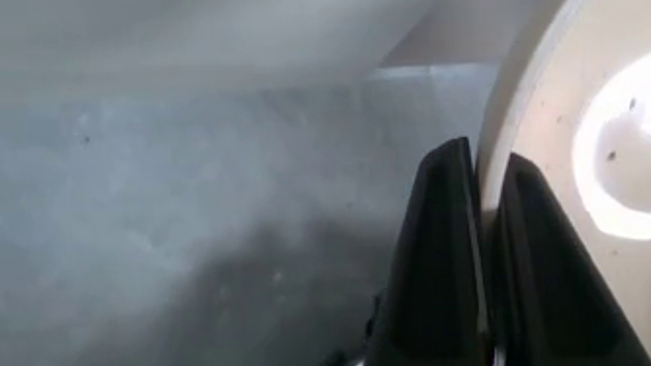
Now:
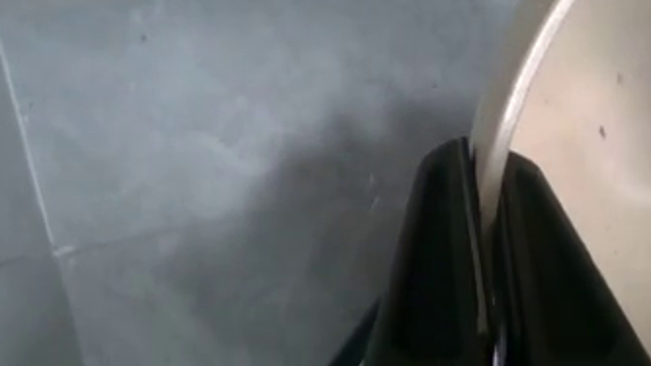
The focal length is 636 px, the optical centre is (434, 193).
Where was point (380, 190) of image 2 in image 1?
[294, 294]
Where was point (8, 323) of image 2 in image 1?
out of view
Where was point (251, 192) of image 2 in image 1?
[172, 290]
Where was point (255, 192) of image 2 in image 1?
[176, 290]
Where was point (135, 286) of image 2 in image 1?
out of view
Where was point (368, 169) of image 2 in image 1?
[285, 274]
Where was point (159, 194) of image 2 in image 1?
[79, 288]
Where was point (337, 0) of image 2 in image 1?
[270, 124]
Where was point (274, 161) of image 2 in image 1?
[198, 262]
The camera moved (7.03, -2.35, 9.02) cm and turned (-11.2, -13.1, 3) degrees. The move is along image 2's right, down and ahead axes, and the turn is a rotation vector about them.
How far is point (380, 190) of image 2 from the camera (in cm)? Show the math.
Match in image 1: (294, 294)
Lens distortion: small
Without the rotation = (294, 294) rotated by (11.2, 13.1, -3) degrees = (445, 171)
Parallax in x = 445 − 380 = 65 px
Pixels from centre = 445 − 434 = 11 px
Depth = (focal length × move right − pixels from centre × move ahead) ÷ parallax = (636 × 7.03 − 11 × 9.02) ÷ 65 = (4471.08 − 99.22) ÷ 65 = 4371.86 ÷ 65 = 67.3 cm
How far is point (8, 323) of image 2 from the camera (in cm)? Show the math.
Match in image 1: out of view, so can't triangulate
Depth by eye ≈ 54.6 cm
